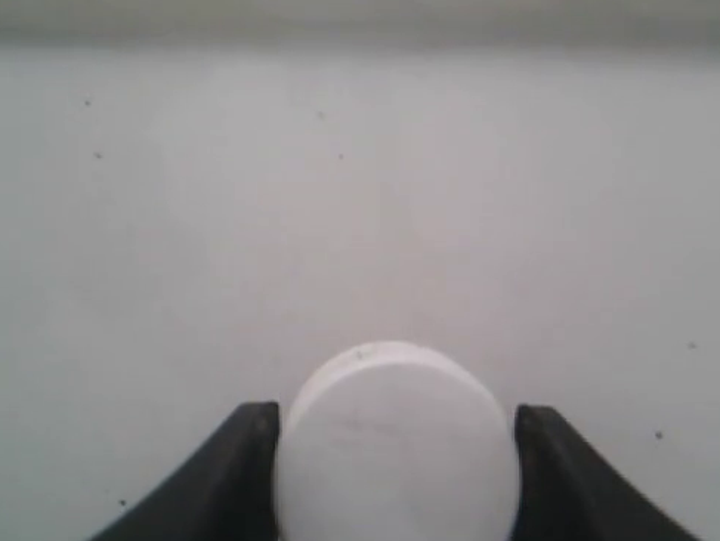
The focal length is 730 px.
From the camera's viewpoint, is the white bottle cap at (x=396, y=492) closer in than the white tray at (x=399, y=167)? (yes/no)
yes
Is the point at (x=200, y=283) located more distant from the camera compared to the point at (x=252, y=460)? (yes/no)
yes
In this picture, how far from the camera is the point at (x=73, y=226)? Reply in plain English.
From the viewpoint of this photo, the point at (x=73, y=226) is 15.7 centimetres away.
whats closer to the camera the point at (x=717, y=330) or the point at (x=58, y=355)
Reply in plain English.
In the comparison between the point at (x=717, y=330) and the point at (x=58, y=355), the closer to the camera is the point at (x=717, y=330).
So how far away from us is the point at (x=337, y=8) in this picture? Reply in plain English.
The point at (x=337, y=8) sits 14.5 centimetres from the camera.
